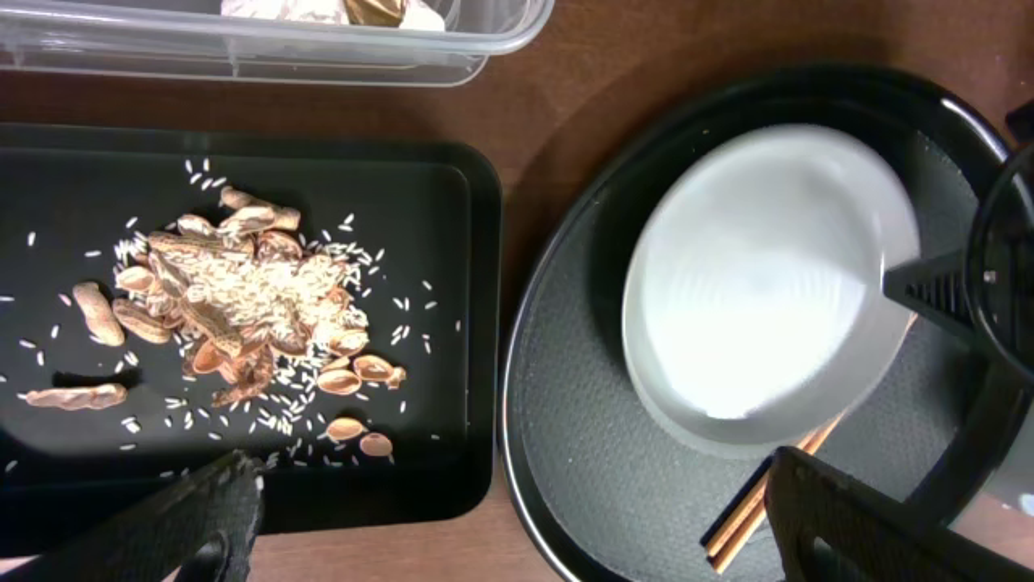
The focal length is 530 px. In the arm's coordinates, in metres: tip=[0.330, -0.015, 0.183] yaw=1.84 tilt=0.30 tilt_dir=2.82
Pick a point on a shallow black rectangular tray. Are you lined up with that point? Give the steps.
Shallow black rectangular tray: at (88, 178)
Going straight down, the gripper lands at: (455, 283)
Offset right in the picture ≈ -0.163 m
Offset up in the picture ≈ 0.052 m
Picture right, in the arm's axes = (cos(yaw), sin(yaw)) = (cos(1.84), sin(1.84)) = (-0.266, 0.964)
Picture up, in the arm's axes = (-sin(yaw), cos(yaw)) = (-0.964, -0.266)
Move = offset right · picture right + offset up · picture up = -0.163 · (-0.266, 0.964) + 0.052 · (-0.964, -0.266) = (-0.007, -0.171) m
Goal = tip + move = (0.330, -0.015) + (-0.007, -0.171) = (0.323, -0.186) m
Distance to move = √((-0.007)² + (-0.171)²) = 0.171 m
Lined up (within 0.02 m)? 0.171 ≥ 0.02, so no
